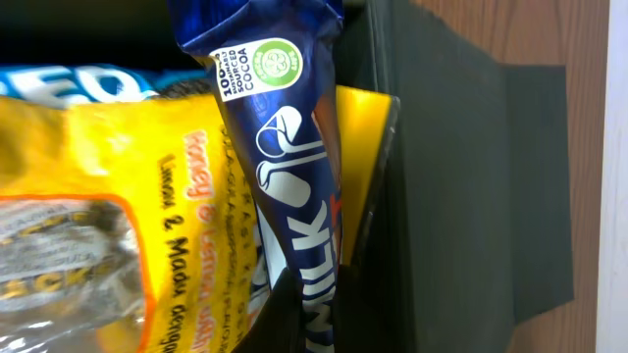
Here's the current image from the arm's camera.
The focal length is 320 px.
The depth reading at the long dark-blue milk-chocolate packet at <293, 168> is 0.065 m.
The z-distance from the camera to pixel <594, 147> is 0.279 m.
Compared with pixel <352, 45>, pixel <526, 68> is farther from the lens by 0.139 m.
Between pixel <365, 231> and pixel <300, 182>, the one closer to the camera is pixel <300, 182>.
